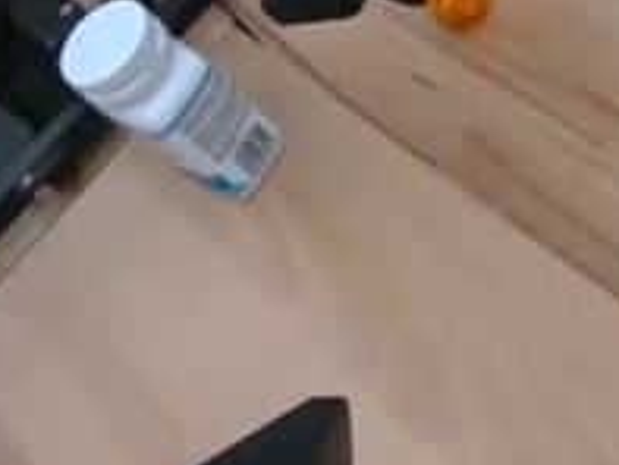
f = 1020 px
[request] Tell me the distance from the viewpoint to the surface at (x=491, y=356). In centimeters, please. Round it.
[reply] I'd estimate 35 centimeters.
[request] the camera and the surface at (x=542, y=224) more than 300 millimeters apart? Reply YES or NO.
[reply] YES.
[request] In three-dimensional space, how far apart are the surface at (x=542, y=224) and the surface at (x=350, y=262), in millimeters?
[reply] The distance is about 178 millimeters.
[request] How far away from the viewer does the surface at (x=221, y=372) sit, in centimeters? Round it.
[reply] Depth: 41 centimeters.
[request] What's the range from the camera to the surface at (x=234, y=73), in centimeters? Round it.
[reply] About 48 centimeters from the camera.
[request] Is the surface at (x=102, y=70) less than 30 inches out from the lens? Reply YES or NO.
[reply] YES.
